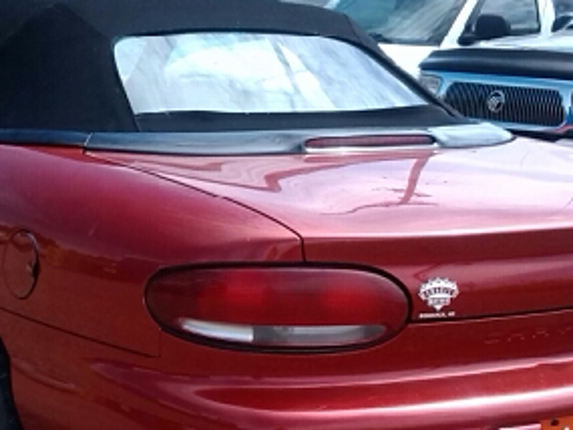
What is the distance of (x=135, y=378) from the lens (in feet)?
8.69

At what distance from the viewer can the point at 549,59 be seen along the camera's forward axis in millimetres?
6906

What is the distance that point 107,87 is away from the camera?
133 inches

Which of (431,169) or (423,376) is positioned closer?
(423,376)

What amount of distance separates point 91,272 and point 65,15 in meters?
1.10

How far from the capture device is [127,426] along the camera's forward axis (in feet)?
8.67

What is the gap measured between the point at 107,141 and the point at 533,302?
3.67 ft

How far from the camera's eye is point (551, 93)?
6.83 meters

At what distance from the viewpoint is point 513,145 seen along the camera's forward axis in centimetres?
370

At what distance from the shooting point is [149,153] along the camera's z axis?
314 cm

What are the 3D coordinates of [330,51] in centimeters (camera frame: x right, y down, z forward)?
(13, -50, 400)

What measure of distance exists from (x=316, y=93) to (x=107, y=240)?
116 centimetres

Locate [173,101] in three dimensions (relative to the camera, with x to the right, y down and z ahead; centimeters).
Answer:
(-30, -30, 345)

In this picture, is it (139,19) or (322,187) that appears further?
(139,19)

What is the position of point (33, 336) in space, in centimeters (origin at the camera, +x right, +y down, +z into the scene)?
(-58, 28, 293)

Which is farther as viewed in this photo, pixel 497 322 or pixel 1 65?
pixel 1 65

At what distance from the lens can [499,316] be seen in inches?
107

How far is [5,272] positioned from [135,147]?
0.44 meters

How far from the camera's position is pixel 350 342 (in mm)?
2587

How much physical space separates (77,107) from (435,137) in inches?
38.1

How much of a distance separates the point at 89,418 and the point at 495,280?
90cm
